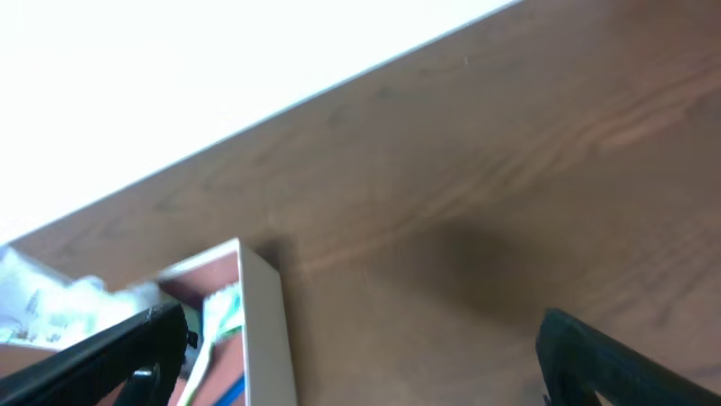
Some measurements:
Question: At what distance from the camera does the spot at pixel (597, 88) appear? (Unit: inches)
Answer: About 18.0 in

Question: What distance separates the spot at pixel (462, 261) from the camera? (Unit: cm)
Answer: About 39.0 cm

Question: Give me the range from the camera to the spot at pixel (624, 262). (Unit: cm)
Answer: About 33.6 cm

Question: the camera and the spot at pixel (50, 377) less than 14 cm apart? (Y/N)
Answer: Y

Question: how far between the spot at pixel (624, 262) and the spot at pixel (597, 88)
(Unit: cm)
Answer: About 24.0 cm

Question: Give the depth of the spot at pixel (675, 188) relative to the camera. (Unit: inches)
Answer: About 14.1 in

